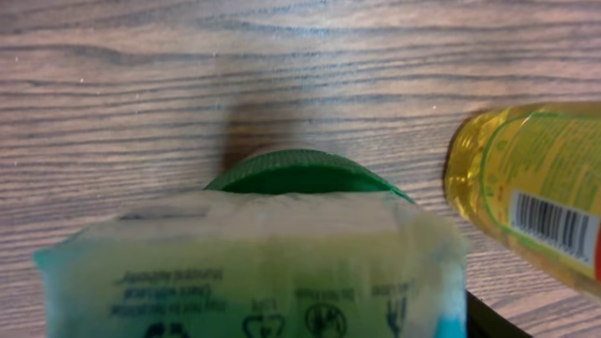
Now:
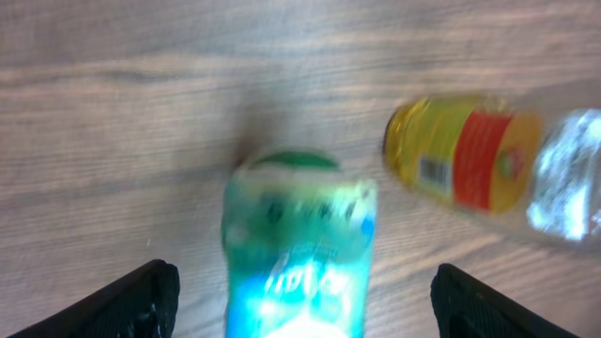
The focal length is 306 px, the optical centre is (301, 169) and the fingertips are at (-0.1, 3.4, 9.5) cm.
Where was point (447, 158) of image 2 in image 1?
[585, 212]
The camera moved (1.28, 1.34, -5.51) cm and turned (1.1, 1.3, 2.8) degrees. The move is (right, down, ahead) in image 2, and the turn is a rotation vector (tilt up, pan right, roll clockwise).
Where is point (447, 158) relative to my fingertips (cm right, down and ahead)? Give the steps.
Same point in image 1: (585, 212)
Lens distortion: small
Without the rotation = (585, 212) rotated by (-1.1, -1.3, -2.8) degrees = (575, 204)
Shift in x = 575 - 447 = 128 px
Pixels from centre = 575 - 301 = 274 px
Depth = (focal length * move right - pixels from centre * move ahead) / shift = (306 * 1.28 - 274 * (-5.51)) / 128 = (391.68 - (-1509.74)) / 128 = 1901.42 / 128 = 14.9 cm
Right of the camera = (x - centre x) * depth / focal length = (447 - 301) * 14.9 / 306 = 7.1 cm
Down from the camera = (y - centre y) * depth / focal length = (158 - 169) * 14.9 / 306 = -0.5 cm
Offset = (right, down, depth) - fingertips = (7.1, -0.5, 14.9) - (-0.1, 3.4, 9.5) = (7.2, -3.9, 5.4) cm
Would closing now pinch that exact spot? no
